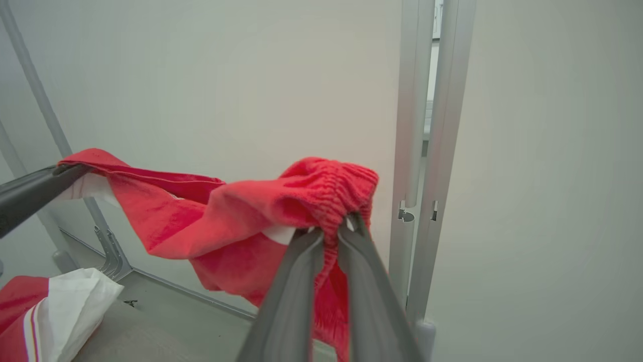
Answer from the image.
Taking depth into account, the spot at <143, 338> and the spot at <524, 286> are 56.2 centimeters apart.
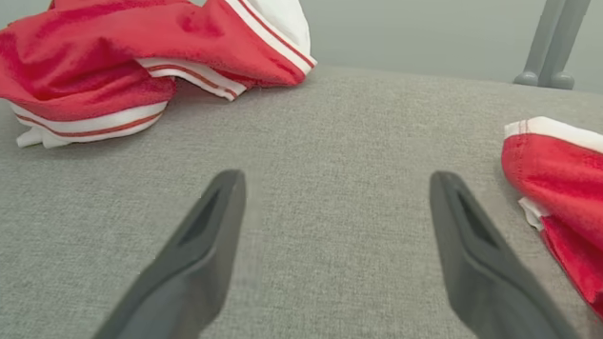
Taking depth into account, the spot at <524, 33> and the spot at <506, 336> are 69.9 centimeters apart.
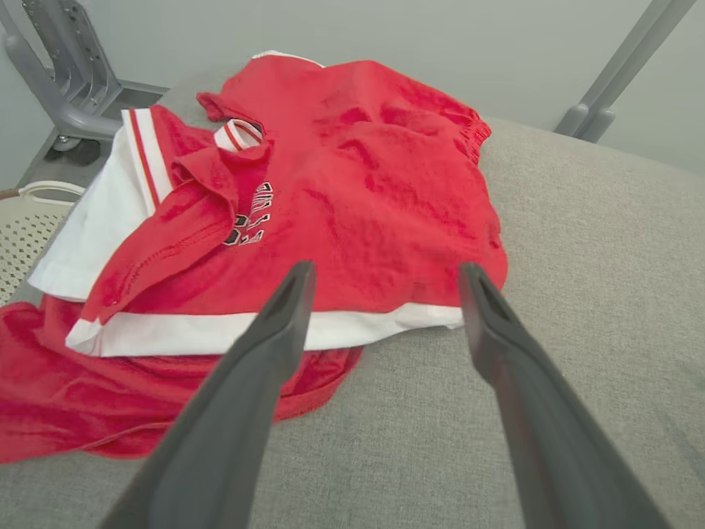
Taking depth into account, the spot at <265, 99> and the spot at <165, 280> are 21.4 centimeters apart.
